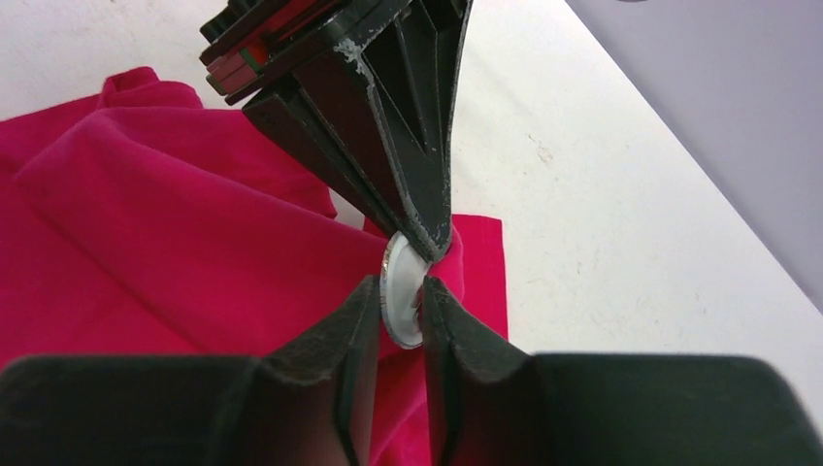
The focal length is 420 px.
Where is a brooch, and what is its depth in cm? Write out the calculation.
Location: (396, 262)
Endpoints: (397, 344), (407, 239)
Apparent size = sqrt((407 - 397)^2 + (344 - 239)^2) = 105 px
Real size: about 3.5 cm
Depth = focal length * real size / apparent size = 420 * 3.5 / 105 = 14.0 cm
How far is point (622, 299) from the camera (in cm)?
40.5
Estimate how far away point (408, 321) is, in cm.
14.2
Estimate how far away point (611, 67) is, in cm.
51.1
